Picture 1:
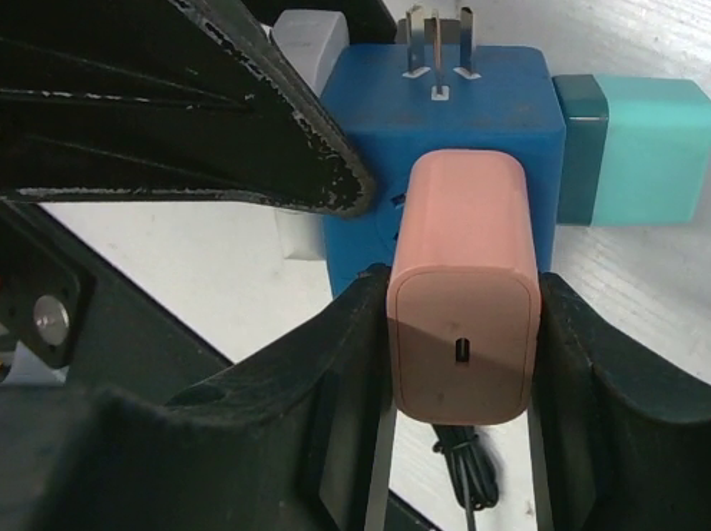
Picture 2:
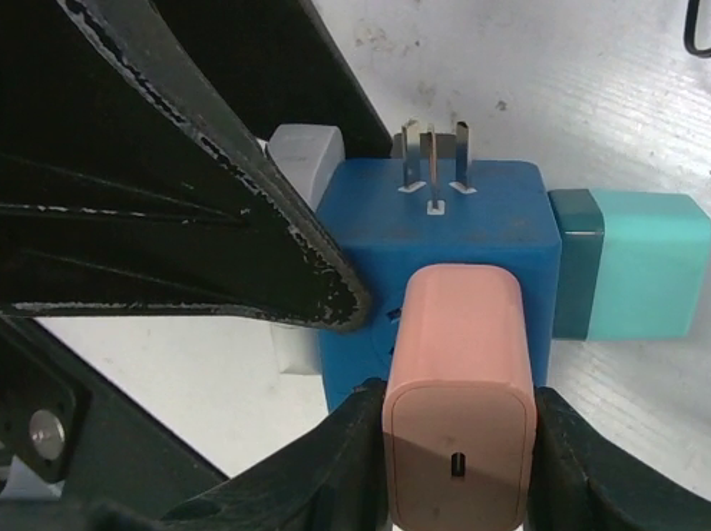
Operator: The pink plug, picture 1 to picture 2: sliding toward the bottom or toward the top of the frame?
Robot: toward the bottom
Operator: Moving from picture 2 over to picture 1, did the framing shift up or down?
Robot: down
